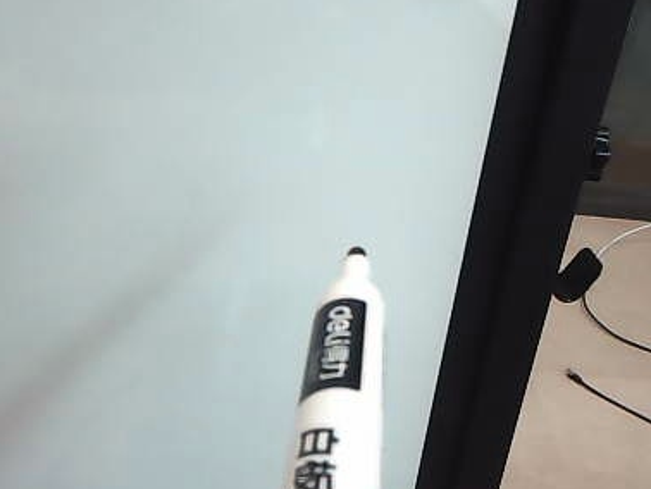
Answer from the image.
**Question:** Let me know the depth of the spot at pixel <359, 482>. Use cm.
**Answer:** It's 10.3 centimetres away.

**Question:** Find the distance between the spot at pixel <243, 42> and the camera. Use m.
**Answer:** That's 0.271 metres.

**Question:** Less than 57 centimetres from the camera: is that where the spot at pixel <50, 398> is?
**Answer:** Yes.

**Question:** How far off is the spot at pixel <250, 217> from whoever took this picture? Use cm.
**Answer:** Roughly 30.0 centimetres.

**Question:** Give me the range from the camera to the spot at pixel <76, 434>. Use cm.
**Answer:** The depth is 34.2 centimetres.

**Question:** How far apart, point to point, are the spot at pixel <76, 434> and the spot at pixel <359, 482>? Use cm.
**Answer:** Roughly 26.8 centimetres in a straight line.

